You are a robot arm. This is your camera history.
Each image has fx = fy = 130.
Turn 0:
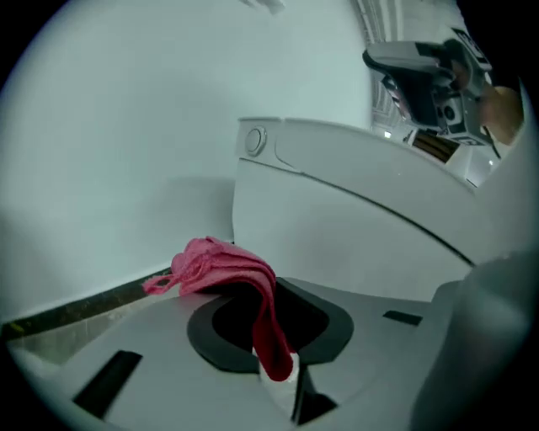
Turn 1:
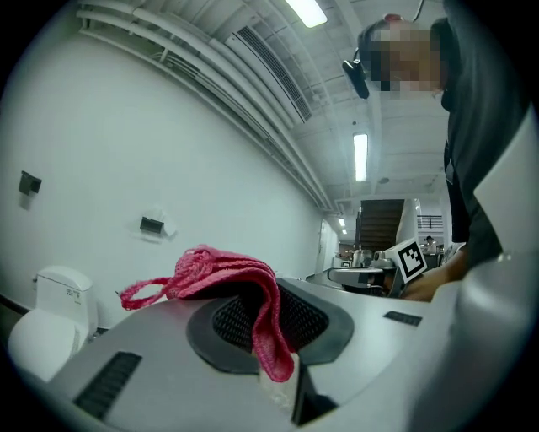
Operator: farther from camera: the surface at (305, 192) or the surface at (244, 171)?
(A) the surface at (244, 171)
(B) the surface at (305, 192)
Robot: (B) the surface at (305, 192)
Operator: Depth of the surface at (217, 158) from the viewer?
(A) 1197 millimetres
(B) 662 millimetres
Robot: (A) 1197 millimetres
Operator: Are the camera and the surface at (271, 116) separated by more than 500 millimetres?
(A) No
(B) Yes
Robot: (B) Yes
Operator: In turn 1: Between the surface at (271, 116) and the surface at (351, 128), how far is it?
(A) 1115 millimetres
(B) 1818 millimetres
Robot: (A) 1115 millimetres
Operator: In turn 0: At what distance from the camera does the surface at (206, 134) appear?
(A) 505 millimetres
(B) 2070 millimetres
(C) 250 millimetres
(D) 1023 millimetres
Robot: (C) 250 millimetres
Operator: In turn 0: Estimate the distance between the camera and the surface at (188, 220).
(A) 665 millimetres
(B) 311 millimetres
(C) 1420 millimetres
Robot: (B) 311 millimetres
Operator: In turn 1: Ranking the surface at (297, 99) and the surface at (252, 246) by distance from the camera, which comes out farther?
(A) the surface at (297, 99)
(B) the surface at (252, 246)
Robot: (B) the surface at (252, 246)
